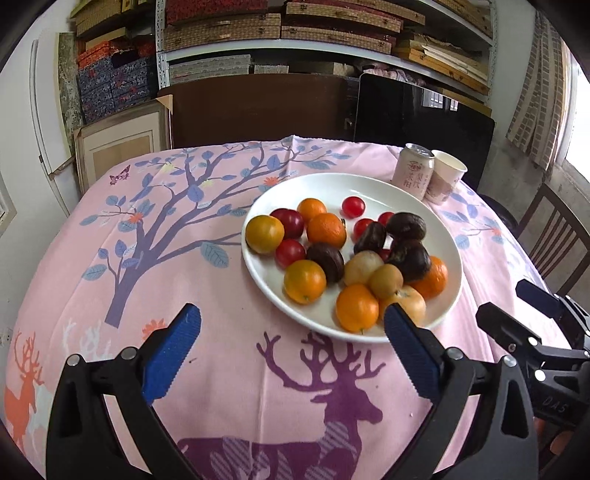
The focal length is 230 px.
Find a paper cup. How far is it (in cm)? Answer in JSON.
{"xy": [449, 169], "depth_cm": 29.2}
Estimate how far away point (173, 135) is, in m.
0.877
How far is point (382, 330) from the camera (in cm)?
17.4
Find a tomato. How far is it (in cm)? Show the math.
Position in the image: (290, 250)
Edges: (275, 259), (302, 245)
Span in the image = sqrt((302 - 275)**2 + (259 - 245)**2) = 30 px
Actual span ~ 2.9 cm
Distance = focal length * actual span / span in the image = 230 * 2.9 / 30 = 22.2 cm
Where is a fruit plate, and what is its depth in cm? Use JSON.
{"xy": [382, 197], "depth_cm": 31.6}
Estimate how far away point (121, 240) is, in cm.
25.4
